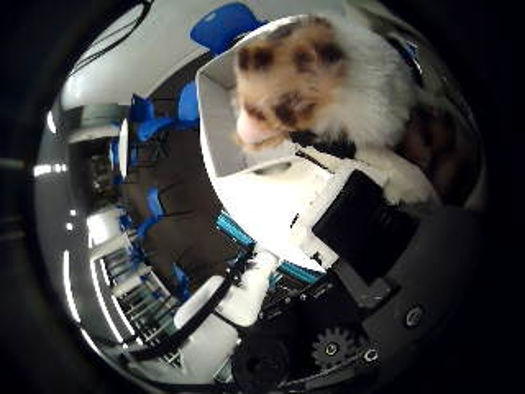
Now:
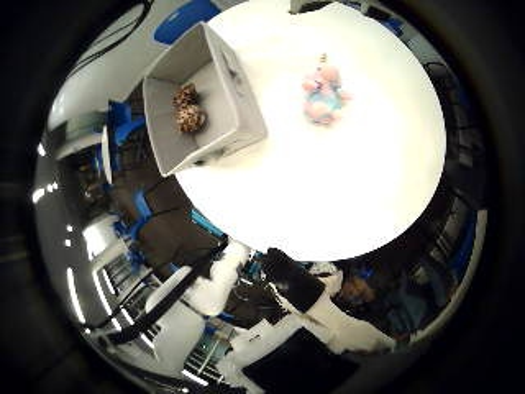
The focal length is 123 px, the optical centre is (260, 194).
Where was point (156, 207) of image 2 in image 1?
[168, 208]
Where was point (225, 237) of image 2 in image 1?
[250, 246]
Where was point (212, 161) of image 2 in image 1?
[275, 172]
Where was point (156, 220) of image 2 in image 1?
[168, 221]
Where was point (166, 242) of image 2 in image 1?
[173, 243]
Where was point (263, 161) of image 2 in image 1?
[311, 176]
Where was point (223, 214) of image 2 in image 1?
[260, 223]
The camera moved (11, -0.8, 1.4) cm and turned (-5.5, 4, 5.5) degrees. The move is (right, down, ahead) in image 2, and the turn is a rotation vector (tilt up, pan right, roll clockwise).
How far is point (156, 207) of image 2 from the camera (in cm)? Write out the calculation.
Same point in image 1: (168, 208)
Lens distortion: too large to triangulate
Depth by eye ≈ 212.8 cm
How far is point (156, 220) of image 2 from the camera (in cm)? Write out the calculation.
Same point in image 1: (168, 221)
Lens distortion: too large to triangulate
Depth by eye ≈ 231.4 cm
